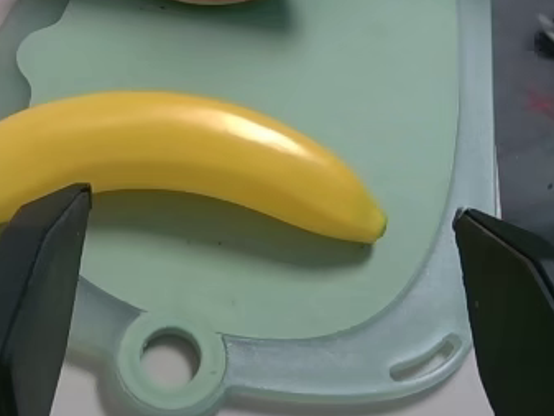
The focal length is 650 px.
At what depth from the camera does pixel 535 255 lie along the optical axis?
0.103m

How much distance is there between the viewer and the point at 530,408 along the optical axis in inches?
3.84

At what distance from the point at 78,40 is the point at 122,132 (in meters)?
0.086

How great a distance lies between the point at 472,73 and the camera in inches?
12.47

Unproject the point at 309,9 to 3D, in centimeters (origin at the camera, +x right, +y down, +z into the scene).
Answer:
(1.6, -9.8, 32.0)

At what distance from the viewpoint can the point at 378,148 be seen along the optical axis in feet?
0.920

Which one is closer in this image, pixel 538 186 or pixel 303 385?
pixel 303 385

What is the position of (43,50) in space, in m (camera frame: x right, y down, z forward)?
(-0.103, -0.069, 0.275)

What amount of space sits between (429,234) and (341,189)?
0.154ft

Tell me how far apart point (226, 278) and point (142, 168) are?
0.050m

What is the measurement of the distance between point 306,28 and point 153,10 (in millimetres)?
74

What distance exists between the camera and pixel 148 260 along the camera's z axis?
0.761 ft

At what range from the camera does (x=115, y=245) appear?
9.16 inches

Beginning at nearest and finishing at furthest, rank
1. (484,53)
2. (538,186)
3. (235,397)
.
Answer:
(235,397) < (484,53) < (538,186)

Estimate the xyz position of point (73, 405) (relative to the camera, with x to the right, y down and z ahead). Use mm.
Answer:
(-65, 63, 204)

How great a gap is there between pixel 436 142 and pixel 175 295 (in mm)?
135

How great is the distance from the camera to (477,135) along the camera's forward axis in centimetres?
29.5

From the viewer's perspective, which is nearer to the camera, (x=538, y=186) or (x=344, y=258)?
(x=344, y=258)

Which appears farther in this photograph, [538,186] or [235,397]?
[538,186]

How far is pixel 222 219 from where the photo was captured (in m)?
0.246

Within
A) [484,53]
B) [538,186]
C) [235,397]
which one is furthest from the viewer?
[538,186]

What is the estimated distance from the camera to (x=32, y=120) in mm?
215

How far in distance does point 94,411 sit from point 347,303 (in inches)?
3.74
